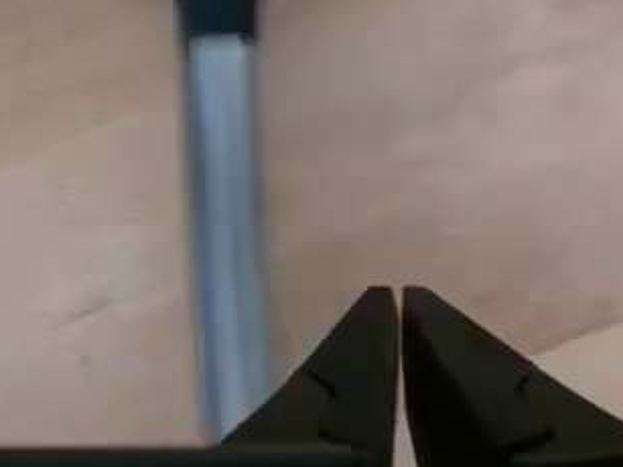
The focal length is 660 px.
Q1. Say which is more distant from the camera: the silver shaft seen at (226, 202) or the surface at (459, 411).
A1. silver shaft seen at (226, 202)

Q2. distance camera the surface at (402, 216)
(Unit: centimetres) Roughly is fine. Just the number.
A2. 16

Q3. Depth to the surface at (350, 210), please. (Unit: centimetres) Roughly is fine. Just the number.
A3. 16

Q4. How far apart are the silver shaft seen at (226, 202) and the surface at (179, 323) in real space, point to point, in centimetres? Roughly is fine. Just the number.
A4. 3

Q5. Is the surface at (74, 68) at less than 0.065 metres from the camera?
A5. No

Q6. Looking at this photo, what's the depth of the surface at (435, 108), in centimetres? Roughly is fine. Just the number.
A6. 15

